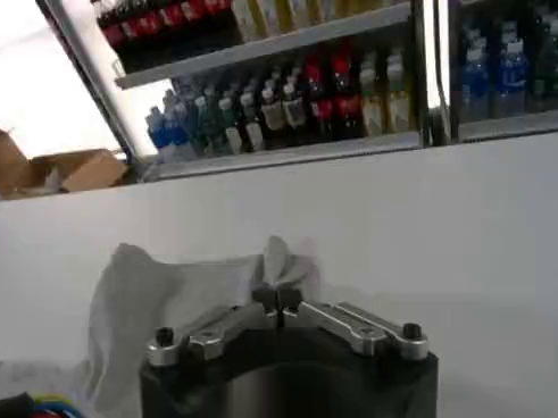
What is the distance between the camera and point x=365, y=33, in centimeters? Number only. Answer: 107.4
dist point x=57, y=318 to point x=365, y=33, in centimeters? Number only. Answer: 107.2
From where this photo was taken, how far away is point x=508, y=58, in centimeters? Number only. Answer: 88.8
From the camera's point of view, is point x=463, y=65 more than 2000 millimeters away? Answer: No.
